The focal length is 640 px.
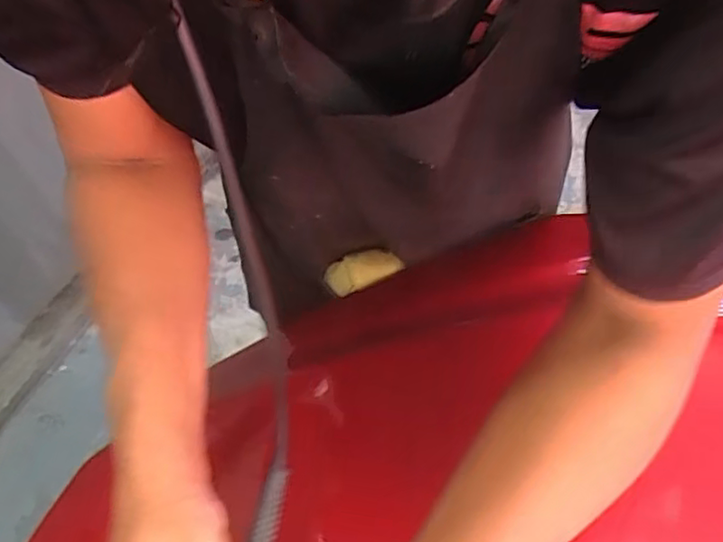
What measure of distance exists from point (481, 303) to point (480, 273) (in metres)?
0.033

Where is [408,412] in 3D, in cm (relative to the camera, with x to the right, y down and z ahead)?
(4.5, 13.5, 61.1)

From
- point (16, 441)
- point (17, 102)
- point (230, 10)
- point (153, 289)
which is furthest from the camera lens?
point (16, 441)

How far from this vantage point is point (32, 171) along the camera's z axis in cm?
134.9

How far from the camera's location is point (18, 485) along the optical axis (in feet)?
4.753

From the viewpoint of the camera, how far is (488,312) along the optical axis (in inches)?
24.71

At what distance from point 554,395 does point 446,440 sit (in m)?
0.279

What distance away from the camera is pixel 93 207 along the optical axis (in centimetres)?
38.7

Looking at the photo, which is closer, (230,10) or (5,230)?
(230,10)

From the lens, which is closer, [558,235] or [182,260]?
[182,260]

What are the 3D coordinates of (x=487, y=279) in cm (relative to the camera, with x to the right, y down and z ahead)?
(12.7, 0.9, 64.0)

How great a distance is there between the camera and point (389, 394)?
0.617 metres

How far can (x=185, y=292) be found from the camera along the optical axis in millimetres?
397

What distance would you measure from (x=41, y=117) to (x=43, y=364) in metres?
0.613

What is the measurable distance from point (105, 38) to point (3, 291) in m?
1.283

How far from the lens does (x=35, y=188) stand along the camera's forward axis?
136.5 centimetres

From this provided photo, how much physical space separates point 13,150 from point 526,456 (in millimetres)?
1296

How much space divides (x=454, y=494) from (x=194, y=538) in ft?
0.424

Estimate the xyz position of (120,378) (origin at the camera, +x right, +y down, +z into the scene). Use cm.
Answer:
(-13.0, 5.8, 34.4)

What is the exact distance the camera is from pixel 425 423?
60.5cm

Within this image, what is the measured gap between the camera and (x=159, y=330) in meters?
0.366

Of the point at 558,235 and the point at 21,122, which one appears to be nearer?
the point at 558,235

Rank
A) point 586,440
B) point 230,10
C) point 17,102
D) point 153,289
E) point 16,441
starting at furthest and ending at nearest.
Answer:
1. point 16,441
2. point 17,102
3. point 153,289
4. point 586,440
5. point 230,10
